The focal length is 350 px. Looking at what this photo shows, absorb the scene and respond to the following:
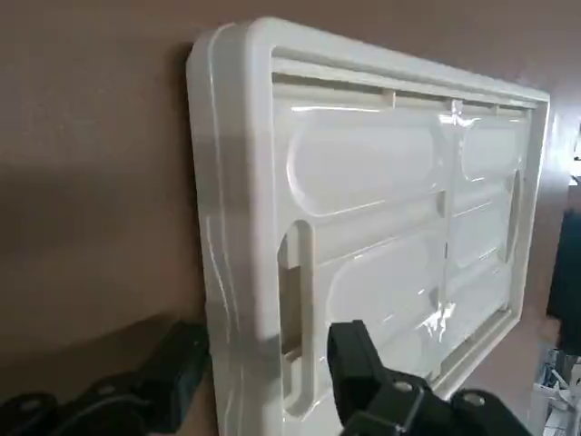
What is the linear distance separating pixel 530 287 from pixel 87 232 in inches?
27.03

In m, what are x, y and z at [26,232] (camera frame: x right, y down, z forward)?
(-0.098, 0.004, 0.128)

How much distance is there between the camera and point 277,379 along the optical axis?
16.4cm

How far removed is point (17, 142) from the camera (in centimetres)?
12.2

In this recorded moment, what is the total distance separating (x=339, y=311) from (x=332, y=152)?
9.4 centimetres

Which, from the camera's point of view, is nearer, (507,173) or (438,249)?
(438,249)

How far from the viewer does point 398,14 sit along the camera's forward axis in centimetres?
25.7

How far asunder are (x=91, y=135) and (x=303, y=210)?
0.10 meters

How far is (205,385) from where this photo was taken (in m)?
0.19

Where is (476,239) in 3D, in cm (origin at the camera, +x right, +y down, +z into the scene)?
(18.1, 1.7, 34.6)

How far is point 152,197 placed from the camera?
0.513 ft

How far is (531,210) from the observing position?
0.42 metres

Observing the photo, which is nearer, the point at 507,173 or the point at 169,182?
the point at 169,182

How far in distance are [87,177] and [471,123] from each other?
0.29 m

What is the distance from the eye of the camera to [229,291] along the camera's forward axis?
15.9cm

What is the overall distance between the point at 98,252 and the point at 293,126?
101 millimetres

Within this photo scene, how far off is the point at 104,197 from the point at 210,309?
0.07m

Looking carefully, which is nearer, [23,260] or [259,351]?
[23,260]

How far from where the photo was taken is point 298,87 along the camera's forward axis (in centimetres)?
16.2

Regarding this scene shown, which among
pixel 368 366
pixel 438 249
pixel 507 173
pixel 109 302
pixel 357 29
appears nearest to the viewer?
pixel 368 366

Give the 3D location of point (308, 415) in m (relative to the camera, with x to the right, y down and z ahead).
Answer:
(0.009, 0.113, 0.203)

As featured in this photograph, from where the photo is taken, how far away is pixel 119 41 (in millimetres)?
138

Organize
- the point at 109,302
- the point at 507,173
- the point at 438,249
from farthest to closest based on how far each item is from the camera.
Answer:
1. the point at 507,173
2. the point at 438,249
3. the point at 109,302
